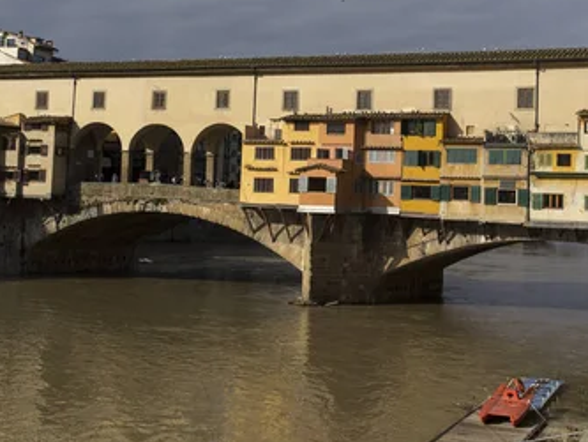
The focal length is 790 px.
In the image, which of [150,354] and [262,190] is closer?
[150,354]

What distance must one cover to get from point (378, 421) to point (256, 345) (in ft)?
29.7

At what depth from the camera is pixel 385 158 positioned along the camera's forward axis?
32.9 m

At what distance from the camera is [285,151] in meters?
34.2

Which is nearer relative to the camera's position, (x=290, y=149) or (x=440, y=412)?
(x=440, y=412)

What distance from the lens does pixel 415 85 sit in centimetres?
3309

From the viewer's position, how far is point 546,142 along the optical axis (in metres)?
28.8

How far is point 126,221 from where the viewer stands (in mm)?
42604

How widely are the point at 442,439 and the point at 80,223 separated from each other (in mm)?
30286

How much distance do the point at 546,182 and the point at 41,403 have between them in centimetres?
1918

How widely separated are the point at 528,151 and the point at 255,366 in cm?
1353

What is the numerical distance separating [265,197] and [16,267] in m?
15.8

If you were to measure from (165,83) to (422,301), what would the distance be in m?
16.3

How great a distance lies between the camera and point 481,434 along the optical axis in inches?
565

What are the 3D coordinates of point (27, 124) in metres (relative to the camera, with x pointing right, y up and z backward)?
(-13.67, 4.96, -40.93)

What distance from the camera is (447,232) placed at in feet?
105

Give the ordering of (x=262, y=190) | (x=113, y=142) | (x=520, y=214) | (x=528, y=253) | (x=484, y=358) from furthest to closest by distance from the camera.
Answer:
(x=528, y=253)
(x=113, y=142)
(x=262, y=190)
(x=520, y=214)
(x=484, y=358)

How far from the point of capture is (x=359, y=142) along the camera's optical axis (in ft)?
109

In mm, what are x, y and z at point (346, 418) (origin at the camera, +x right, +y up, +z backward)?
(1208, -4450, -17872)

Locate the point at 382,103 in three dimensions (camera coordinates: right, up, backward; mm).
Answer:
(3837, 5098, -33826)

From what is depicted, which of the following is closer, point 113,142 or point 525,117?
point 525,117

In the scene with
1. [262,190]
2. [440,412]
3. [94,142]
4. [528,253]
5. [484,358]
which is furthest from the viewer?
[528,253]

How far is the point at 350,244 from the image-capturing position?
110ft
